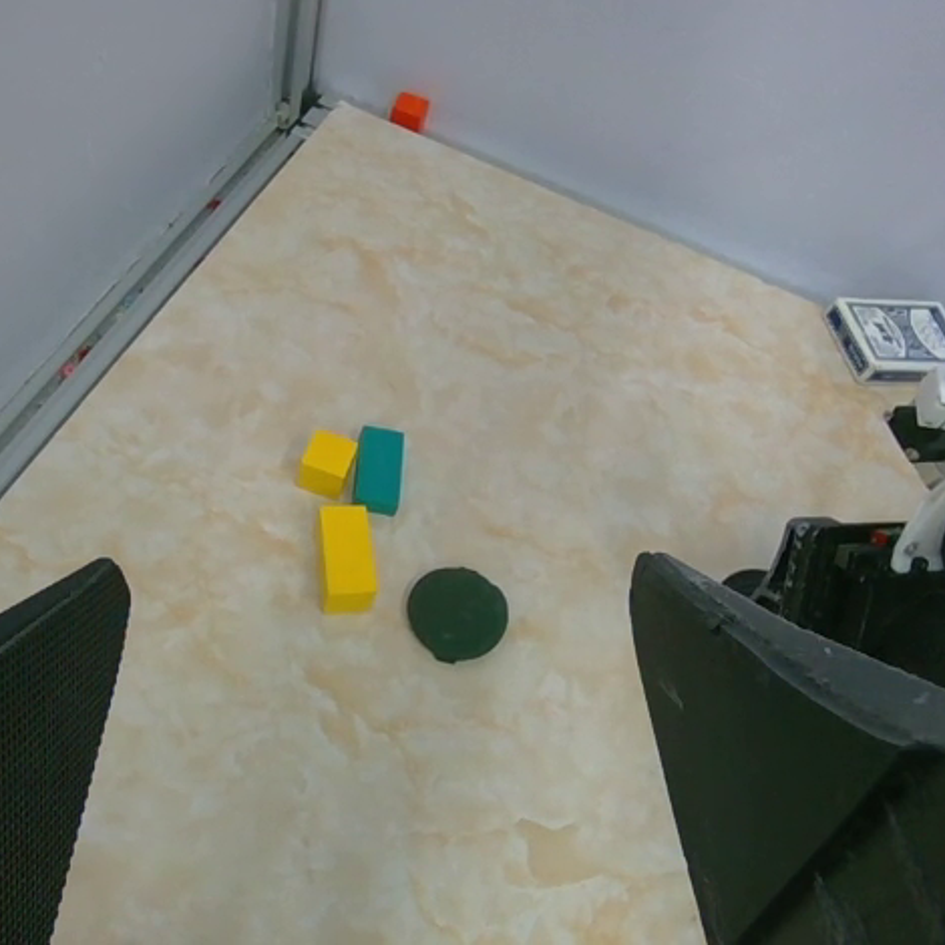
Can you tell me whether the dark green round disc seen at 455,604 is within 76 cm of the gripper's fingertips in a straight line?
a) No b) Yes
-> b
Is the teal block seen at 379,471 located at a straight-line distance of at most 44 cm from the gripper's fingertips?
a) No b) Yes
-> b
